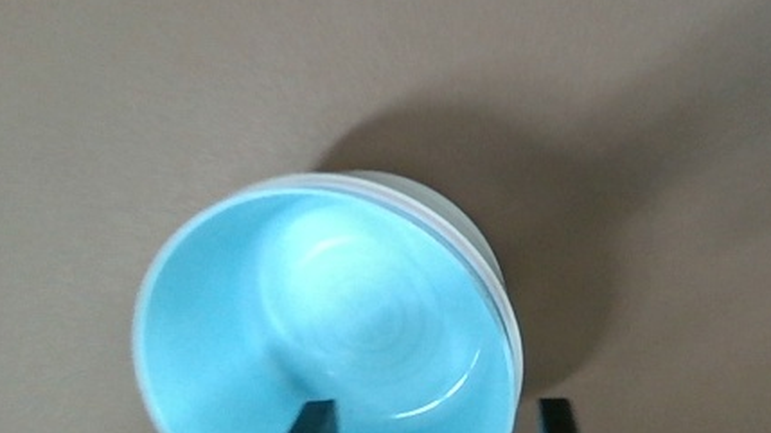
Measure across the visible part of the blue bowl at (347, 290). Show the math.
Actual span ≈ 11.2 cm
Edges: (151, 417), (508, 307)
Apparent span = √((508 − 151)² + (417 − 307)²) = 374 px
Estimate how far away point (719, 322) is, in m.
0.253
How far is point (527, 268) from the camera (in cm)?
25.8
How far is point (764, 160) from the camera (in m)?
0.235
